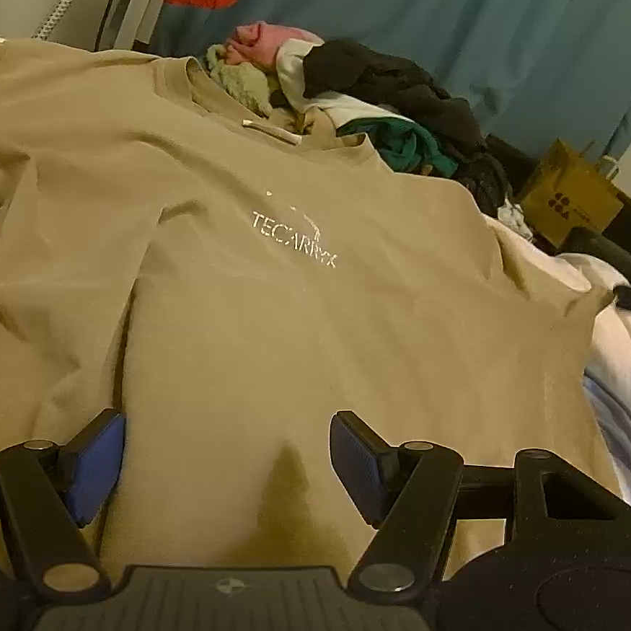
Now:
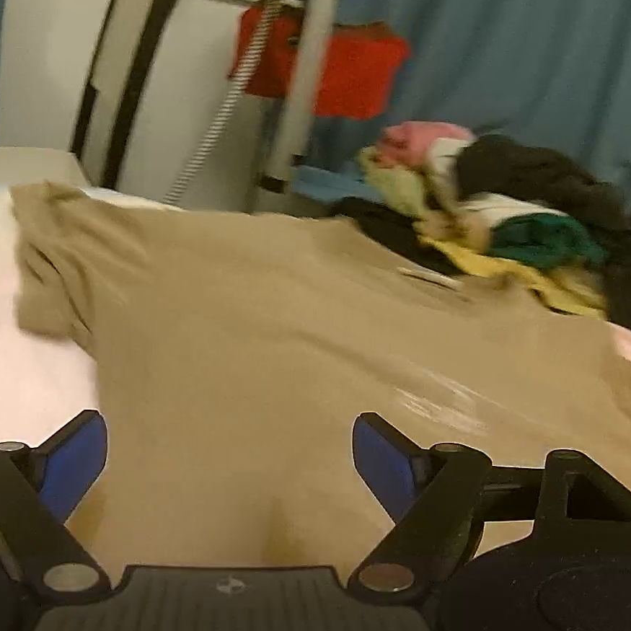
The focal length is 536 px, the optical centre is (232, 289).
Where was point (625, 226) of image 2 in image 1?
[478, 141]
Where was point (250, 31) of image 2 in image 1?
out of view
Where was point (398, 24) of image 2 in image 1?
out of view
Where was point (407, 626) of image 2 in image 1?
on the gripper
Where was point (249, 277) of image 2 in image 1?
[76, 83]
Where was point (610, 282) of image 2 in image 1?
hidden
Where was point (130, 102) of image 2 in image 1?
out of view
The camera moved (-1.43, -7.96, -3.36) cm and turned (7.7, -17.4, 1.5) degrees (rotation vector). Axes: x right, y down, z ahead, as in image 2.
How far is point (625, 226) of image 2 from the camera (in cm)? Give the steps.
Same point in image 1: (478, 141)
Lens distortion: too large to triangulate
Depth by eye ≈ 96.8 cm
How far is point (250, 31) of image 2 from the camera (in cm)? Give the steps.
Same point in image 1: out of view, so can't triangulate
Depth by eye ≈ 103.3 cm
